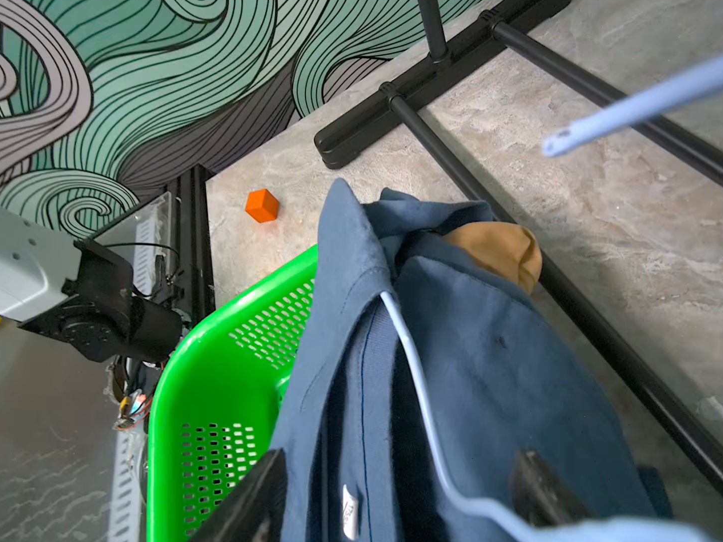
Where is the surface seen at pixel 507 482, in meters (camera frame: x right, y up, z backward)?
(0.060, -0.081, -0.132)

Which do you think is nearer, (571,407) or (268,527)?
(268,527)

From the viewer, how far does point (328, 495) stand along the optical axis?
14.6 cm

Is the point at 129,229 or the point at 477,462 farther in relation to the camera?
the point at 129,229

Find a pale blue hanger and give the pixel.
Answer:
(416, 368)

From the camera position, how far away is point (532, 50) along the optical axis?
403 millimetres

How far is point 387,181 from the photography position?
1.424 feet

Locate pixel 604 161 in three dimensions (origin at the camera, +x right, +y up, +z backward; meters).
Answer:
(0.247, 0.104, -0.322)

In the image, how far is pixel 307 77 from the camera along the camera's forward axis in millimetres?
580

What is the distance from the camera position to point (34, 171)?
588 mm

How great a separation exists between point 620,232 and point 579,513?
30.4cm

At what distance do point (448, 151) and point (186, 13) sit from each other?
0.403m

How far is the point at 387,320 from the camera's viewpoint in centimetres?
15.5

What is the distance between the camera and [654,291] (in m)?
0.258

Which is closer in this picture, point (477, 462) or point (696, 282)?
point (477, 462)

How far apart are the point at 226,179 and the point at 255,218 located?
5.71 inches

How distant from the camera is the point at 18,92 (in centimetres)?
50.7

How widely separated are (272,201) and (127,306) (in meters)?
0.209
